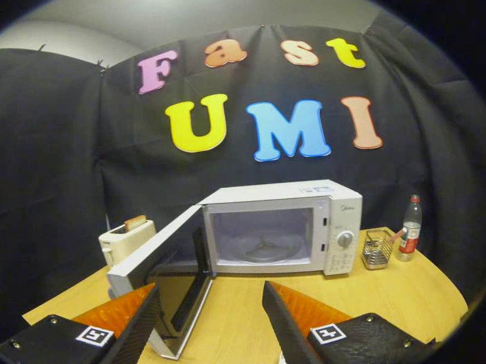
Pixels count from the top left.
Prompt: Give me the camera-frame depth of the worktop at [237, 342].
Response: roughly 0.260 m

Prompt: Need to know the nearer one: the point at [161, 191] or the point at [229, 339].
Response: the point at [229, 339]

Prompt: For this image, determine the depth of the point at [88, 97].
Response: roughly 0.831 m

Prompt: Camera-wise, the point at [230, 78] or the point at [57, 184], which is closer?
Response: the point at [57, 184]

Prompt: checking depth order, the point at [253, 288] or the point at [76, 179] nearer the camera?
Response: the point at [253, 288]

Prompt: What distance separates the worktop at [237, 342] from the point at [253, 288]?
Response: roughly 0.177 m

